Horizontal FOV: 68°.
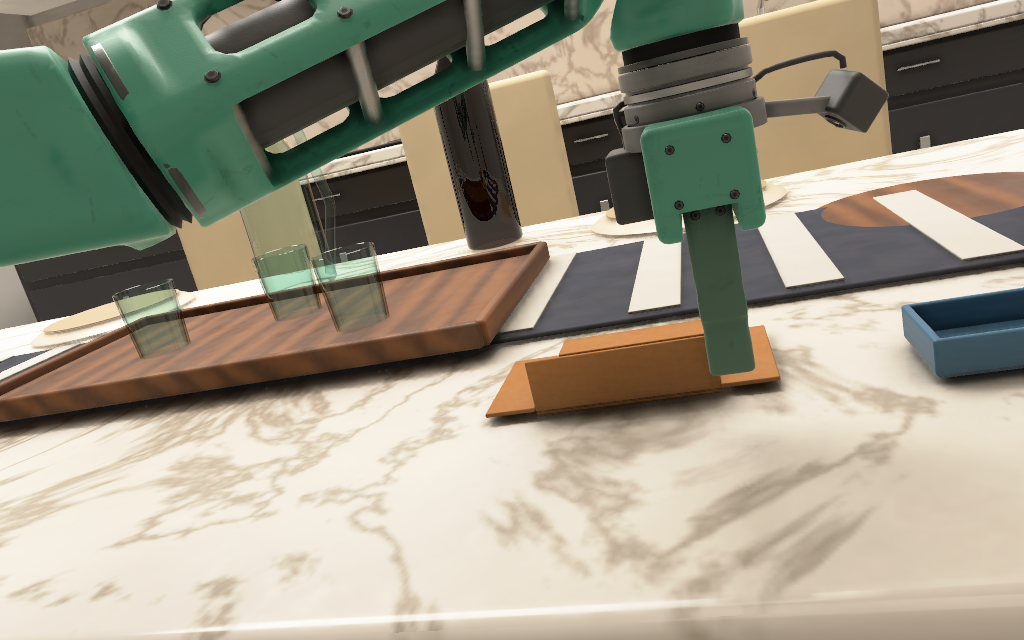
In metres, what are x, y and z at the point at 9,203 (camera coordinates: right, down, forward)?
(-0.167, -0.039, 0.251)

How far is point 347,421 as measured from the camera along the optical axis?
0.582m

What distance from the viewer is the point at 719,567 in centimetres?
31.2

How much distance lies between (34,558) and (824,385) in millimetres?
497

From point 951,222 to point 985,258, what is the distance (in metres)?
0.120

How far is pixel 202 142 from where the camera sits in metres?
0.270

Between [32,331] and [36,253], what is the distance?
1.452m

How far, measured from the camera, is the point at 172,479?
0.550 m

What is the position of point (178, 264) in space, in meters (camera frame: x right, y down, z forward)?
(-1.371, -0.228, 3.120)

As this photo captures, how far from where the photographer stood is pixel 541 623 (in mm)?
308

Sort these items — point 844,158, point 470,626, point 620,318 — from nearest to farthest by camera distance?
1. point 470,626
2. point 620,318
3. point 844,158

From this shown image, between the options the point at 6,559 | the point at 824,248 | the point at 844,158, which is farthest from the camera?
the point at 844,158

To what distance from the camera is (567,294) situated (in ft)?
2.531

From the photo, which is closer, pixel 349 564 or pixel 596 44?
pixel 349 564

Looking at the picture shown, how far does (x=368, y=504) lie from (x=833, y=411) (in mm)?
267

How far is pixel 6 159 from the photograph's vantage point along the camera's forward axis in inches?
9.81

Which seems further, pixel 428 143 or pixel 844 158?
pixel 428 143

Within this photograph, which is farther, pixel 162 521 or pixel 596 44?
pixel 596 44

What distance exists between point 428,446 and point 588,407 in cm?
10.8

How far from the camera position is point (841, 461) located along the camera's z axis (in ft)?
1.206

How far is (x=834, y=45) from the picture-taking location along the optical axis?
178.1 cm

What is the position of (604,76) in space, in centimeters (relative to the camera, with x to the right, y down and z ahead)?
(37.9, -99.7, 310.7)

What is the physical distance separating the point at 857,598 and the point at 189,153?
0.290 m
